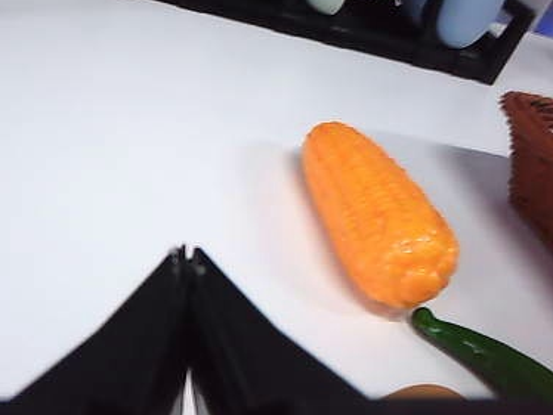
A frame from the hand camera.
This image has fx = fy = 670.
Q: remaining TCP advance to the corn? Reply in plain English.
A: Estimated 0.166 metres.
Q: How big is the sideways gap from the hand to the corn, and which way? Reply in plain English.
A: Something like 0.089 metres right.
